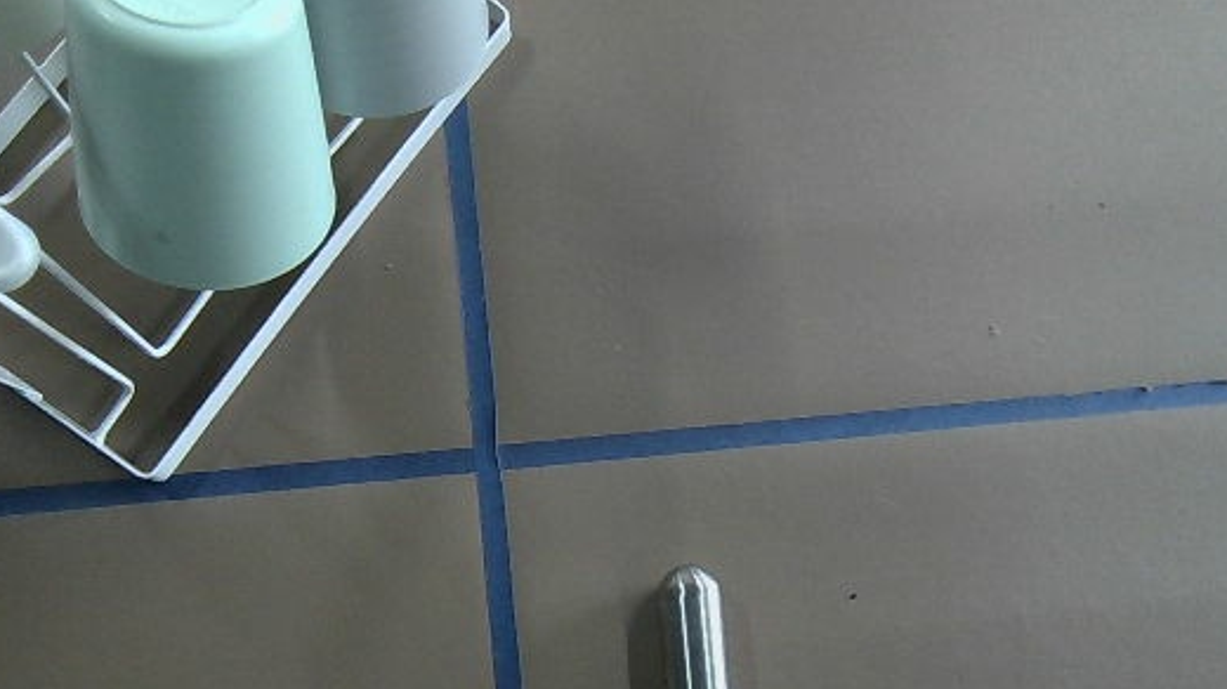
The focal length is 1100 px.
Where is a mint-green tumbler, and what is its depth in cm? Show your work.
Location: (204, 175)
Opposite edges: (73, 118), (318, 106)
Apparent size = sqrt((318 - 73)**2 + (118 - 106)**2) = 245 px
True size ~ 6.4 cm
Depth = focal length * true size / apparent size = 1100 * 6.4 / 245 = 28.7 cm
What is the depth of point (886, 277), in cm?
43.8
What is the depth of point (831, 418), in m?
0.432
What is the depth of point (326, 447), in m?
0.417
